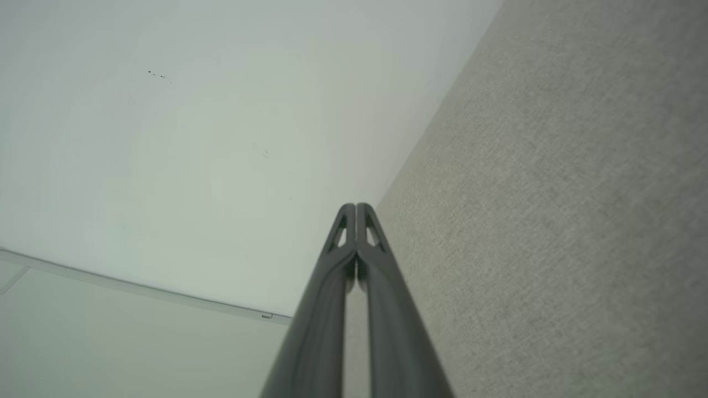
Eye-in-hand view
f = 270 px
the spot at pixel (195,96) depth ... 23 in.
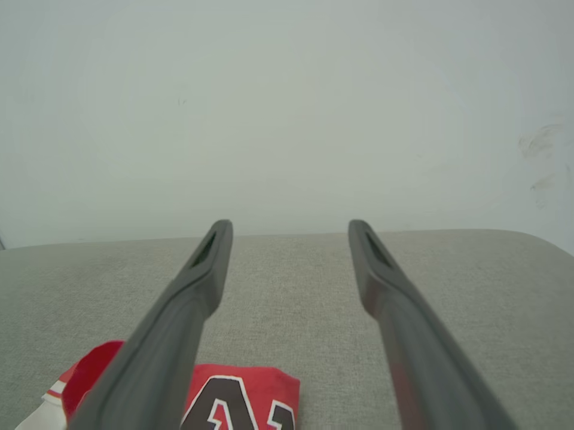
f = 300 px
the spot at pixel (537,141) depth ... 23 in.
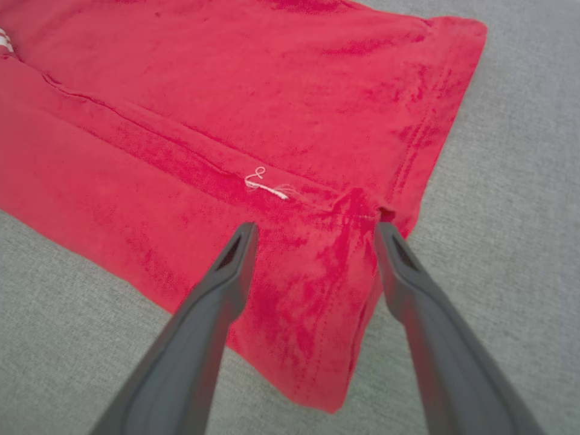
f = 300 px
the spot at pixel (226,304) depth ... 3 in.
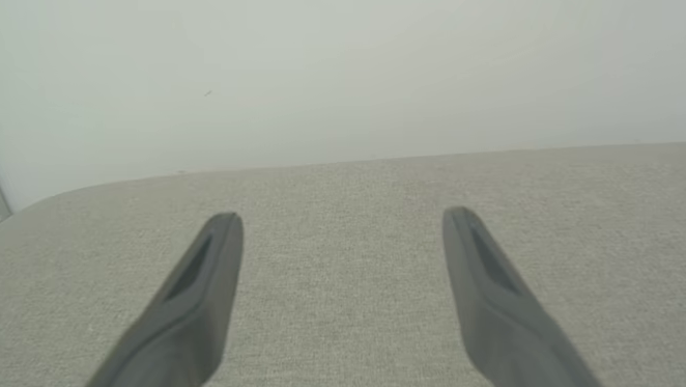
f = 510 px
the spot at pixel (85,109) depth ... 28 in.
